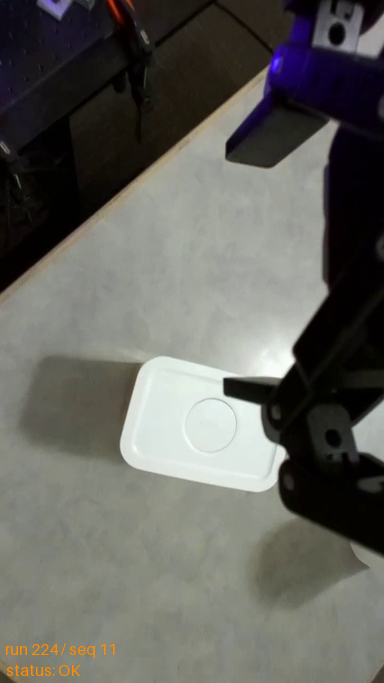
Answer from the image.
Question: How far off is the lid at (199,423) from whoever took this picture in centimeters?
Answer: 36.5cm

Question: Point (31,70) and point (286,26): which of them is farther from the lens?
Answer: point (286,26)

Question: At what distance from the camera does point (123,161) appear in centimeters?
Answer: 128.8cm

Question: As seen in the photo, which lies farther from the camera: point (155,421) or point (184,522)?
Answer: point (184,522)

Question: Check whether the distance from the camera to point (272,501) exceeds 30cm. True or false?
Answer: true

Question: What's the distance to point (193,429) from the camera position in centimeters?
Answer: 36.4cm

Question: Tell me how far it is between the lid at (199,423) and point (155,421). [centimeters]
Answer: 4.2cm

